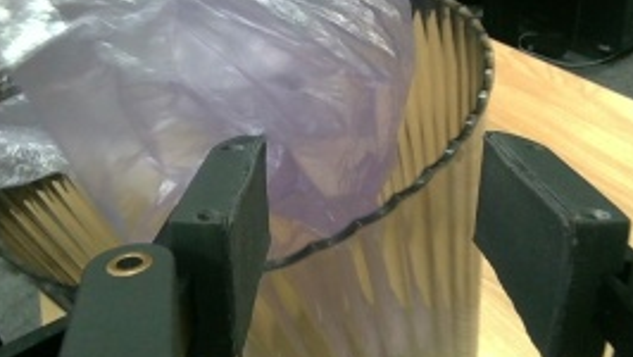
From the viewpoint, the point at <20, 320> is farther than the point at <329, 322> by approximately 49 inches.
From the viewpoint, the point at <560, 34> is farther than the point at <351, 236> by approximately 57 inches.
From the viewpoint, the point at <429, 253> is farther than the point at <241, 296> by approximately 3 inches.
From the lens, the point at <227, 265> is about 3 inches away.
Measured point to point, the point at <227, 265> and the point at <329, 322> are 3 inches apart.
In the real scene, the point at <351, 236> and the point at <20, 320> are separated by 60 inches, point to point.
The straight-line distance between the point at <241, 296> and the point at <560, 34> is 69 inches.
